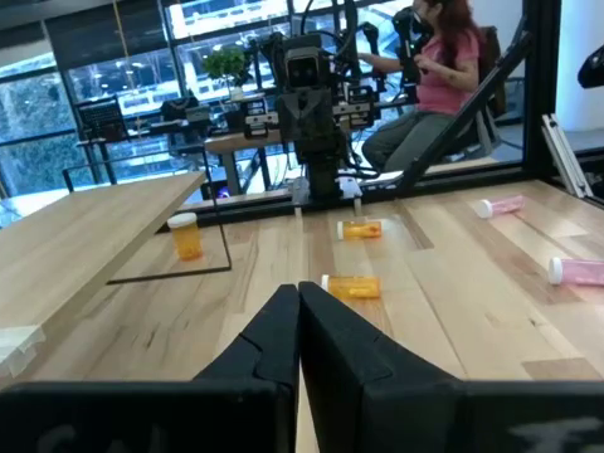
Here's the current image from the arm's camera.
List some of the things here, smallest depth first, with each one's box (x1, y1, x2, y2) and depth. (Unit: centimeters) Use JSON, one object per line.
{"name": "pink bottle", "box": [476, 195, 525, 219], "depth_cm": 58.6}
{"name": "black monitor", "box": [76, 96, 128, 143], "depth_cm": 424.5}
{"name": "black office chair", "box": [161, 91, 210, 170], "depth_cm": 445.0}

